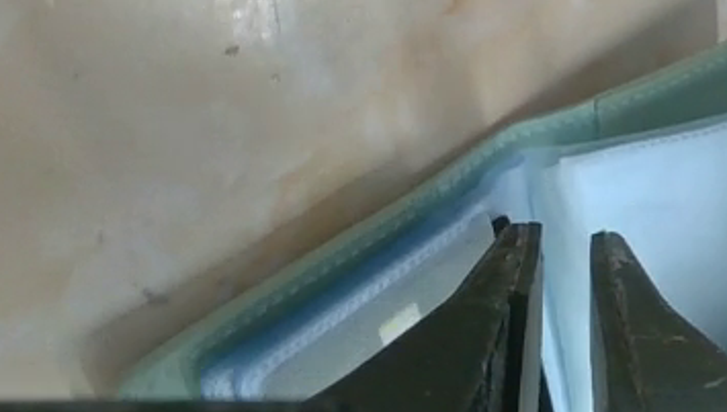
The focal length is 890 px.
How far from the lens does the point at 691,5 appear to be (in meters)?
0.189

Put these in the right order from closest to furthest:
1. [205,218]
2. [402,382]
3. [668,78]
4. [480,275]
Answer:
[402,382]
[480,275]
[205,218]
[668,78]

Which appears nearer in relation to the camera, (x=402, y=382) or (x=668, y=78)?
(x=402, y=382)

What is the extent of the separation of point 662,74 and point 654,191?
2.4 cm

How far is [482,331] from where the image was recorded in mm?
98

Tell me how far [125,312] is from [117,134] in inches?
1.15

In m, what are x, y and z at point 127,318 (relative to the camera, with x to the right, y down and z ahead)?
(-0.034, 0.017, 0.147)

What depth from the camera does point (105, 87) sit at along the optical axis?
0.424ft

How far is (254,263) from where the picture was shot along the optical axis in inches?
6.11

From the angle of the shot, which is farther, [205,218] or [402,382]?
[205,218]

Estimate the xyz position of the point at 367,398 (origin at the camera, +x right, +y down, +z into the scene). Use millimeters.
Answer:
(1, 17, 81)

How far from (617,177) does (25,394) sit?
0.349ft

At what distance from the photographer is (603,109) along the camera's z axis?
0.170m

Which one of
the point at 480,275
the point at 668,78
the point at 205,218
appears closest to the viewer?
the point at 480,275

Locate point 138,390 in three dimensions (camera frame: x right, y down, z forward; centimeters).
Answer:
(-3.4, 2.8, 15.1)

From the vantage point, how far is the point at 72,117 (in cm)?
12.9

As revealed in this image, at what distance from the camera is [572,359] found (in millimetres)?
201

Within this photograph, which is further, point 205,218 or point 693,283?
point 693,283

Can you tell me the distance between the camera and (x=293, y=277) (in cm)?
15.4

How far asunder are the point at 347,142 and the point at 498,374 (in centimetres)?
7.4

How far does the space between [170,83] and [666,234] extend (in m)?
0.104

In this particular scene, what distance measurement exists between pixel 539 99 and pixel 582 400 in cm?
7.7

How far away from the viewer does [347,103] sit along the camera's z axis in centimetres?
15.1
